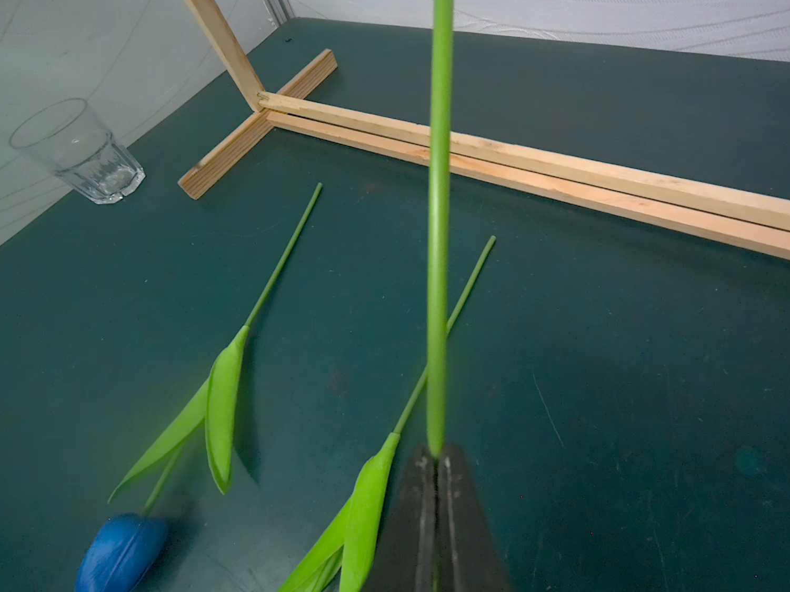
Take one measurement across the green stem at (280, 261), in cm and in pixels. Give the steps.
Actual size: about 15.9 cm
Edge pixels: (247, 325), (321, 184)
Apparent size = sqrt((321 - 247)^2 + (325 - 184)^2) = 159 px
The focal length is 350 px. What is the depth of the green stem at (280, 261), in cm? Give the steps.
Distance from the camera = focal length * actual size / apparent size = 350 * 15.9 / 159 = 35.0 cm
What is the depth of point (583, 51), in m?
0.46
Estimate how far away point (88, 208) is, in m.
0.45
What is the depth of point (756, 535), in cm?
17.8
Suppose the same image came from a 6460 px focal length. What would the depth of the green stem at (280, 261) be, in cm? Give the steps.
Distance from the camera = focal length * actual size / apparent size = 6460 * 15.9 / 159 = 646.0 cm
